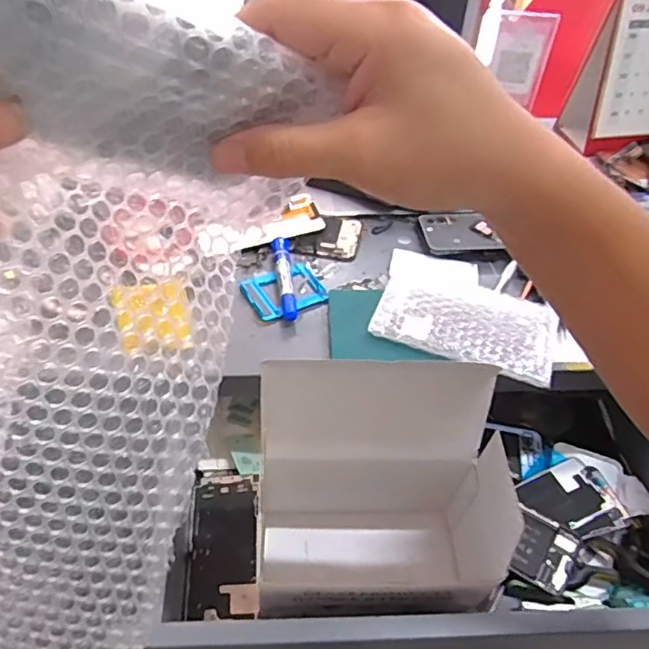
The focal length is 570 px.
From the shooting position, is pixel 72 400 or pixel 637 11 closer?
pixel 72 400

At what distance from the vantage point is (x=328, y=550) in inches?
22.42

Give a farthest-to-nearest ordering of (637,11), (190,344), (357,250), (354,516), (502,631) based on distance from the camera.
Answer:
(637,11), (357,250), (354,516), (502,631), (190,344)

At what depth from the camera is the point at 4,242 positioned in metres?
0.23

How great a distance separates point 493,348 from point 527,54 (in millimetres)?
471

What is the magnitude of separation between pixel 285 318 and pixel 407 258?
174 millimetres

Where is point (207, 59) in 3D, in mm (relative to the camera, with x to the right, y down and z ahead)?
(-43, -97, 206)

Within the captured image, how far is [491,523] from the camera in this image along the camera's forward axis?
18.93 inches

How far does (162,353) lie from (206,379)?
0.101ft

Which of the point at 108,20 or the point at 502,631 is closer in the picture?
the point at 108,20

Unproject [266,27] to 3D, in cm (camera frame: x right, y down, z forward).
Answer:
(-2.3, -11.7, 22.3)

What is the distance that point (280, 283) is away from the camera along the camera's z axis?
0.63 m

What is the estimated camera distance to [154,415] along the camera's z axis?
11.19 inches

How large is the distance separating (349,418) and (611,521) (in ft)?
1.07

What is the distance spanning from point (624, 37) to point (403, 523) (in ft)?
2.34

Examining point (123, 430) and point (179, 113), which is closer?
point (179, 113)

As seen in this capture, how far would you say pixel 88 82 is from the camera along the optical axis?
0.20 metres

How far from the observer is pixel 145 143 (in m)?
0.23

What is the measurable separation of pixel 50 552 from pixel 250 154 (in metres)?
0.22

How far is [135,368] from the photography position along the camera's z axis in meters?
0.28

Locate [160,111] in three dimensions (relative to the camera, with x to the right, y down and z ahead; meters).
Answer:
(-0.066, -0.085, 0.225)

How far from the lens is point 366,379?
0.47 meters

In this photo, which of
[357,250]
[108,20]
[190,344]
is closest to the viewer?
[108,20]
